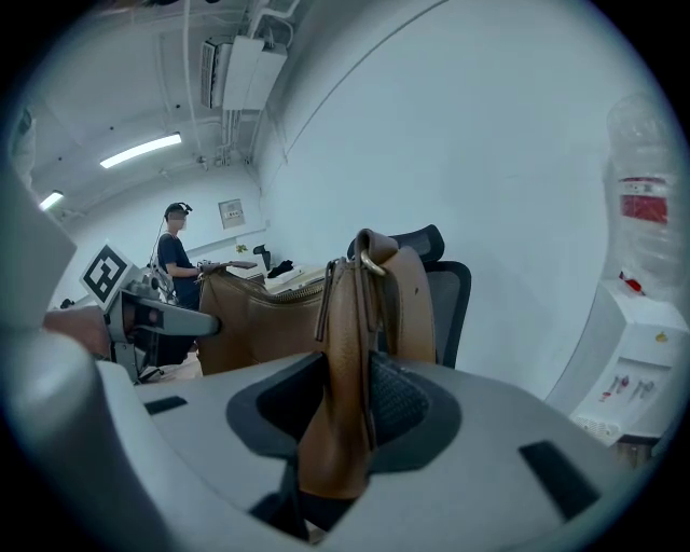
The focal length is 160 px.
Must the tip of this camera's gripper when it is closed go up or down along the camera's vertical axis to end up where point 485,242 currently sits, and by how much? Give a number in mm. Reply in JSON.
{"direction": "up", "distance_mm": 182}

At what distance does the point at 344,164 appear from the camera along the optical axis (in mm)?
979

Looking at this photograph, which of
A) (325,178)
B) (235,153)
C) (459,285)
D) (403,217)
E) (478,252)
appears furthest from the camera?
(235,153)

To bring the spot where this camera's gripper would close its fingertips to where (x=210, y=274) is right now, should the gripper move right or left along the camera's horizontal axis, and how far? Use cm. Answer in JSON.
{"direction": "left", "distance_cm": 16.2}

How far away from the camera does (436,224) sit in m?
0.673

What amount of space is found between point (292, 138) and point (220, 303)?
6.333ft

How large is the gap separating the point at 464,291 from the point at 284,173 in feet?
7.114

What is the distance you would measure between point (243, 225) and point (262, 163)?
1253mm

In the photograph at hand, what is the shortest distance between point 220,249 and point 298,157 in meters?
2.418

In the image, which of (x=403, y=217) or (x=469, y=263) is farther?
(x=403, y=217)

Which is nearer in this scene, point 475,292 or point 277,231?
point 475,292

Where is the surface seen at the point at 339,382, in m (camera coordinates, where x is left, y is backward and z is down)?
(0.004, -0.094, 0.070)

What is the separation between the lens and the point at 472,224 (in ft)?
1.786

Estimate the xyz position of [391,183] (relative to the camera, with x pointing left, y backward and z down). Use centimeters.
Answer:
(-24.7, -77.6, -47.8)

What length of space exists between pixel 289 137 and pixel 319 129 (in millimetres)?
657

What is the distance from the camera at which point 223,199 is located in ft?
8.419

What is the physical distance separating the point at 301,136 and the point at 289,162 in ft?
1.282

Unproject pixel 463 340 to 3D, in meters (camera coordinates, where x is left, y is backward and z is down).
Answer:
(-0.618, -0.709, 0.345)

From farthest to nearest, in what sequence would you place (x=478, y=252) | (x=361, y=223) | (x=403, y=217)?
(x=361, y=223), (x=403, y=217), (x=478, y=252)

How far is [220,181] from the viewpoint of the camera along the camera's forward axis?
245.8 centimetres

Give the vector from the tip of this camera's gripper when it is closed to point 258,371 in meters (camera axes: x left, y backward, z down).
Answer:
(0.038, 0.035, -0.003)

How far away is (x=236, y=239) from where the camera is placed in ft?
9.289

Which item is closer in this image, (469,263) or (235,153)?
(469,263)

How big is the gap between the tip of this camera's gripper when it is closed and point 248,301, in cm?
12.0

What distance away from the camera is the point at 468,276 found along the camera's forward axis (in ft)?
1.573

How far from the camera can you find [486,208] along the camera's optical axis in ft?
1.571

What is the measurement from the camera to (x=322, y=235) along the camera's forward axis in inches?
58.58
